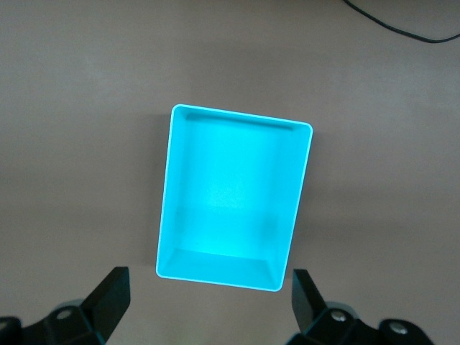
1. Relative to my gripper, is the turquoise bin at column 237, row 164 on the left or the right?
right
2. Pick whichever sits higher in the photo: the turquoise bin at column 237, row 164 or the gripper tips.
the turquoise bin at column 237, row 164
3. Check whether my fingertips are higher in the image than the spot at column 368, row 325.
yes
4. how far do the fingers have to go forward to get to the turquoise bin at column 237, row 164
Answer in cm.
41.4
